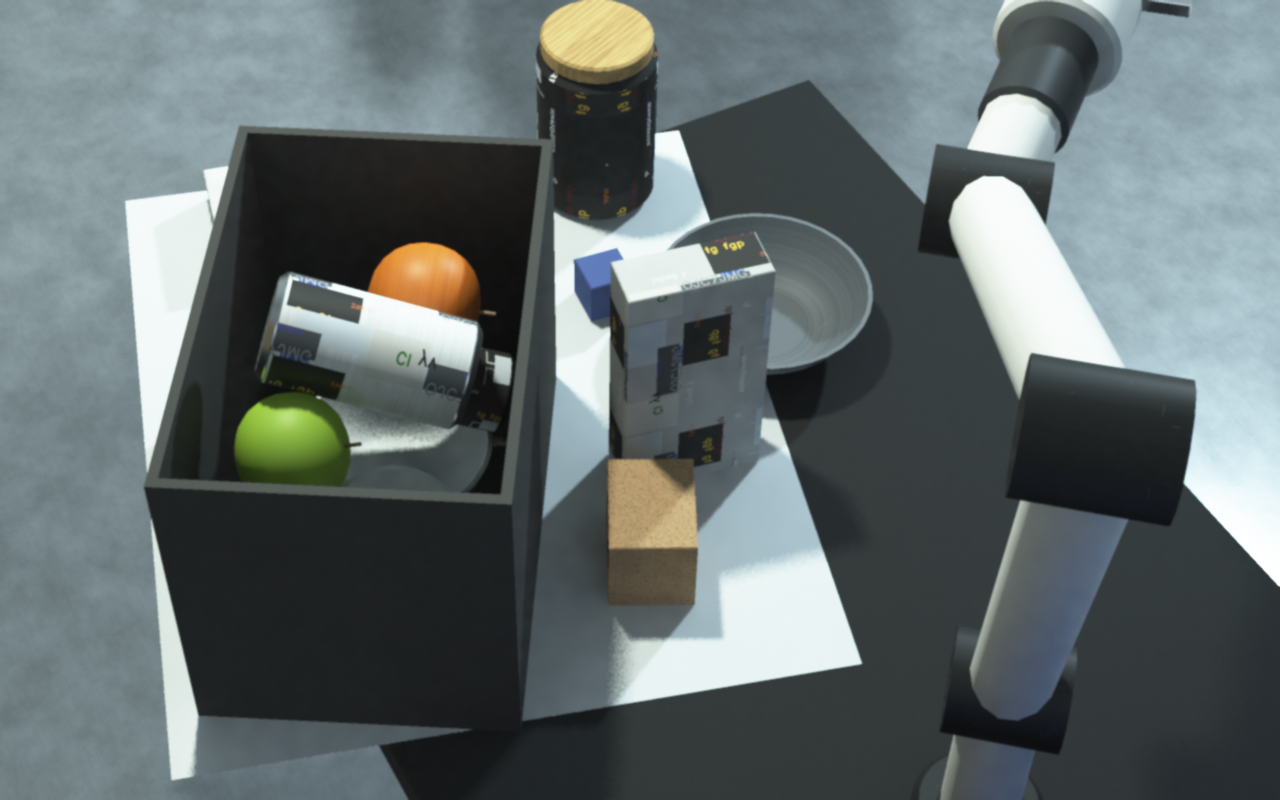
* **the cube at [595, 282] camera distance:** 1.5 metres
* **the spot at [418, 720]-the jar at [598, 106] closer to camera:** the spot at [418, 720]
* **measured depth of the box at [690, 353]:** 1.4 metres
